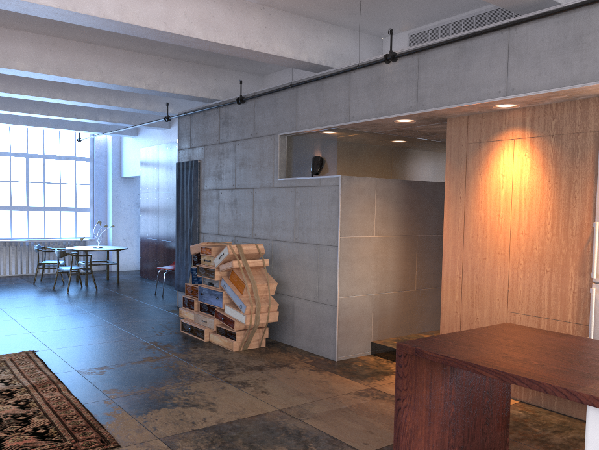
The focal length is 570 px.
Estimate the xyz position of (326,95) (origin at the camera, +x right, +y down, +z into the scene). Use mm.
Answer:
(318, -1509, 6740)

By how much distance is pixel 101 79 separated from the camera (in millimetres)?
8202

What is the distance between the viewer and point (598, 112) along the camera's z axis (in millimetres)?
4663

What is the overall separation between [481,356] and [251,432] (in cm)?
212

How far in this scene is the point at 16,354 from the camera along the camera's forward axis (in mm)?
6658

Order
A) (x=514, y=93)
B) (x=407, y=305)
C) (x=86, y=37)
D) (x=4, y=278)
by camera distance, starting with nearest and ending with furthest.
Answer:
(x=514, y=93) < (x=407, y=305) < (x=86, y=37) < (x=4, y=278)

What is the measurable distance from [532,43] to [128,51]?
5.85 m

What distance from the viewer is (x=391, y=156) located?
287 inches

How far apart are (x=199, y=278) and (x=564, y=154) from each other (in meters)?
4.92

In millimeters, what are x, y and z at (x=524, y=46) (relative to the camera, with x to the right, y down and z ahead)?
(1829, -1449, 4668)

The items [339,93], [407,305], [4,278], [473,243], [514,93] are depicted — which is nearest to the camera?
[514,93]

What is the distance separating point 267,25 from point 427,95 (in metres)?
2.08

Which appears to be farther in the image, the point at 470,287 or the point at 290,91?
the point at 290,91

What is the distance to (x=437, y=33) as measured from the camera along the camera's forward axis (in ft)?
22.1

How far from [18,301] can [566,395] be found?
1006 cm

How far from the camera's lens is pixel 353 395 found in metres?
5.37

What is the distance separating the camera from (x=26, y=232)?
14.6 meters

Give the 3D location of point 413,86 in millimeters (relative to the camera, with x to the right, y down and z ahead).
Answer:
(1113, -1360, 5651)

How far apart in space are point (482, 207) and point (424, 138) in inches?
89.4

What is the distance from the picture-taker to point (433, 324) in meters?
7.59

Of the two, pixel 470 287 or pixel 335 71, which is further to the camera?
pixel 335 71

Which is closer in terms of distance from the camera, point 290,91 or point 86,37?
point 290,91

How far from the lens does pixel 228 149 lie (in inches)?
339
